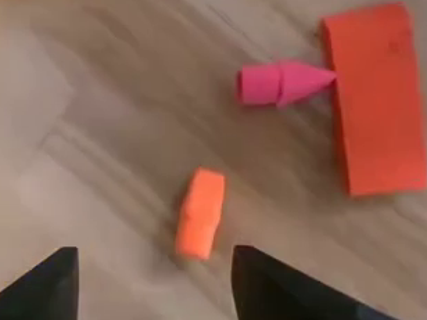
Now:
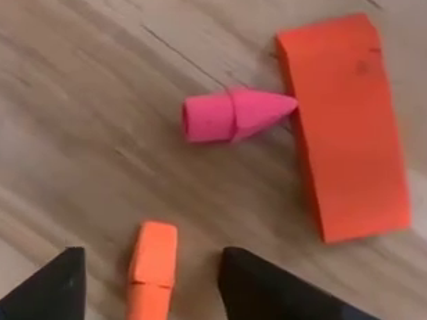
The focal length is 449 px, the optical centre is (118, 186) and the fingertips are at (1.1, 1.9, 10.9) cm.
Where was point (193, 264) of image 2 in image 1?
[236, 207]
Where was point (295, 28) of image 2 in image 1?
[339, 12]
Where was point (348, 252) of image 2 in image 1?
[372, 210]
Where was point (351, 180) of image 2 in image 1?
[377, 144]
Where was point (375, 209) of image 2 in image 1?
[396, 171]
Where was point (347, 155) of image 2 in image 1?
[375, 123]
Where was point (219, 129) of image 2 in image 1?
[267, 95]
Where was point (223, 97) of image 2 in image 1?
[273, 68]
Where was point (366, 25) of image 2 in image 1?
[401, 12]
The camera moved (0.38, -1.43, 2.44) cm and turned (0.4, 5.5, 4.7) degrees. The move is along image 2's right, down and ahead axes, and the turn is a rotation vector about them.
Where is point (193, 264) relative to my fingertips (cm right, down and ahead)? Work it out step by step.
Match in image 1: (236, 207)
Lens distortion: small
Corrected for the turn = (236, 207) rotated by (-0.4, -5.5, -4.7) degrees = (192, 202)
Shift in y = 202 - 264 = -62 px
Pixels from centre = 202 - 186 = 16 px
Depth = (focal length * move down - pixels from centre * move ahead) / shift = (449 * (-1.43) - 16 * 2.44) / (-62) = (-642.07 - 39.04) / (-62) = -681.11 / (-62) = 11.0 cm
Right of the camera = (x - centre x) * depth / focal length = (193 - 118) * 11.0 / 449 = 1.8 cm
Down from the camera = (y - centre y) * depth / focal length = (264 - 186) * 11.0 / 449 = 1.9 cm
From the fingertips = (right, down, depth) - fingertips = (1.8, 1.9, 11.0) - (1.1, 1.9, 10.9) = (0.7, 0.0, 0.1) cm
Would closing now pinch that exact spot? yes
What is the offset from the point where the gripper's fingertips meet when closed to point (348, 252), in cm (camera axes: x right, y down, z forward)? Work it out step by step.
Match in image 1: (372, 210)
Lens distortion: small
Corrected for the turn = (372, 210) rotated by (-0.4, -5.5, -4.7) degrees = (319, 194)
Shift in y = 194 - 252 = -58 px
Pixels from centre = 194 - 186 = 8 px
Depth = (focal length * move down - pixels from centre * move ahead) / shift = (449 * (-1.43) - 8 * 2.44) / (-58) = (-642.07 - 19.52) / (-58) = -661.59 / (-58) = 11.4 cm
Right of the camera = (x - centre x) * depth / focal length = (348 - 118) * 11.4 / 449 = 5.8 cm
Down from the camera = (y - centre y) * depth / focal length = (252 - 186) * 11.4 / 449 = 1.7 cm
From the fingertips = (right, down, depth) - fingertips = (5.8, 1.7, 11.4) - (1.1, 1.9, 10.9) = (4.7, -0.2, 0.5) cm
Would closing now pinch that exact spot? maybe
